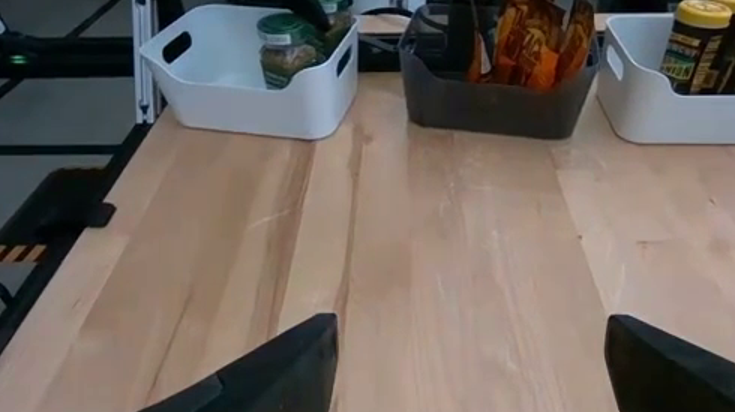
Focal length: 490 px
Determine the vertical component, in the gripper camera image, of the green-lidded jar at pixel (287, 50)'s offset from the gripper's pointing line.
70 mm up
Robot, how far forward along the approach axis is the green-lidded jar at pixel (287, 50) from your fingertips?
410 mm
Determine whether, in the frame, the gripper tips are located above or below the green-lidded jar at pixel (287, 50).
below
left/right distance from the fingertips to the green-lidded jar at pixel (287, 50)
145 mm left
